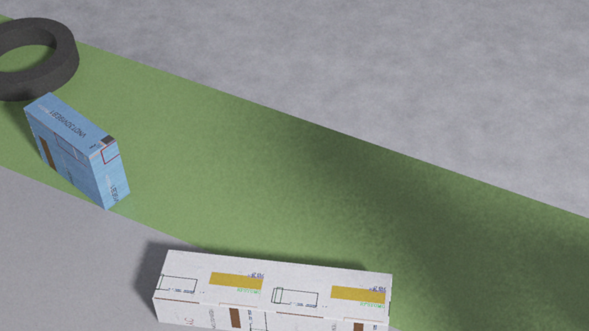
### Distance, the box at <274, 298> to the point at <372, 259>? Give it in centimeters.
11

### Distance of the box at <274, 298> from the lens? Give it in centimeters.
58

### The point at <277, 275> closer than 30 cm to the lens?
no

### From the camera's point of view, which is nearer: the point at <44, 155> or the point at <587, 8>?
point at <44, 155>

### how far is the point at <321, 20> from the point at <235, 25> in real life
Give it in centimeters.
25

### the point at <181, 64> or the point at <372, 259> nearer to camera
point at <372, 259>

### What depth would a depth sensor at the camera report for the point at <321, 20>? Give it in centimeters.
221

